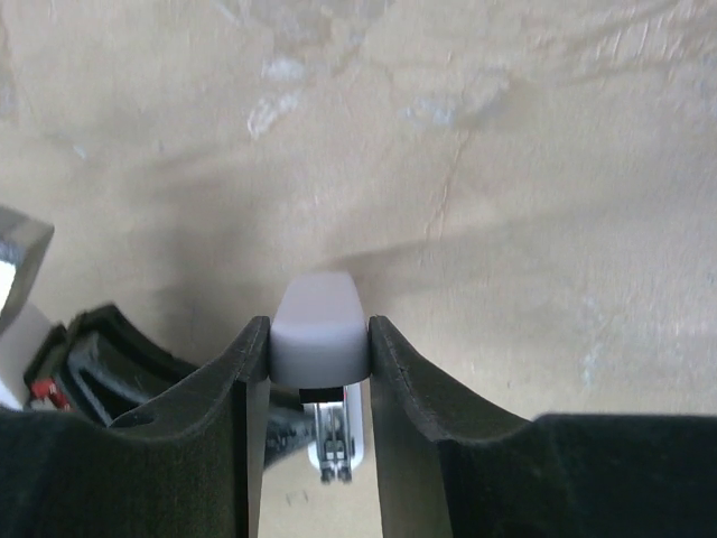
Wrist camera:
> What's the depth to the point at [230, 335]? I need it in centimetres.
26.6 centimetres
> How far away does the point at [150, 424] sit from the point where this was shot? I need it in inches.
2.7 inches
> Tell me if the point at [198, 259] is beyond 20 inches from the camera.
no
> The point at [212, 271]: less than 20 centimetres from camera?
no
